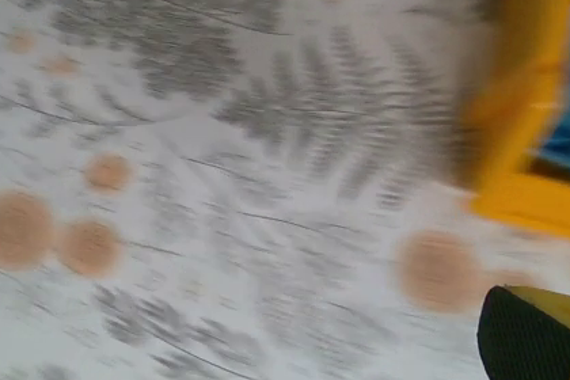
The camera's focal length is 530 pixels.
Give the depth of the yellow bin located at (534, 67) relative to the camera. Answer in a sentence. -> It's 222 millimeters away.
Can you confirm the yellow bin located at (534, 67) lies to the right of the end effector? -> yes
